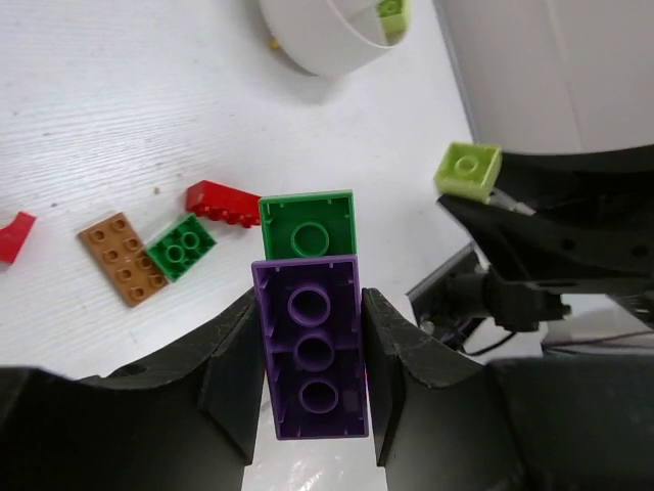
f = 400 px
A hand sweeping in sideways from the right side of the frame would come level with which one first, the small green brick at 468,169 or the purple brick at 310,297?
the small green brick
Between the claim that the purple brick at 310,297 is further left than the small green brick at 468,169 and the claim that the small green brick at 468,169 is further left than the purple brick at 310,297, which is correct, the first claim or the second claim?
the first claim
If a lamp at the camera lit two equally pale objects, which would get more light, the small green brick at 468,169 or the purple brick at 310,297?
the purple brick
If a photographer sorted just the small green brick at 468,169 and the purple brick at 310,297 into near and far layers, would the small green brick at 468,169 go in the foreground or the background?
the background
